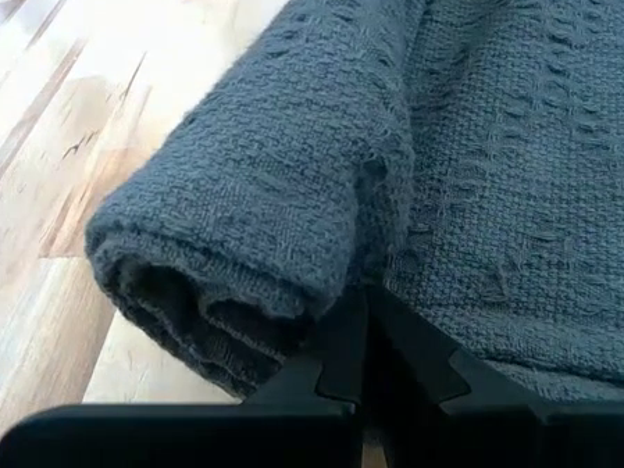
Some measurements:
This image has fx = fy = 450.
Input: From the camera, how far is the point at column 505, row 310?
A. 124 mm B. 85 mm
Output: A
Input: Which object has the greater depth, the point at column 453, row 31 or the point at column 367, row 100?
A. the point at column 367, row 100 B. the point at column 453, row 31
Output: B
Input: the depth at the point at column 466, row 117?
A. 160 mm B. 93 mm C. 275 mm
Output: A
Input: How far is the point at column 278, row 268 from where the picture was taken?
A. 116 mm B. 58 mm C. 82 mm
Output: C
